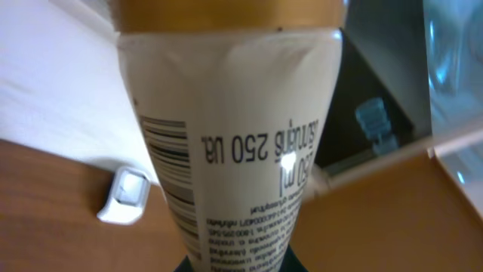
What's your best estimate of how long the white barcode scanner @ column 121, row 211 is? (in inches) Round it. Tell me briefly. Looks like 5 inches.
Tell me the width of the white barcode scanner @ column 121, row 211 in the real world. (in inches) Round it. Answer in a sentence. My estimate is 4 inches.
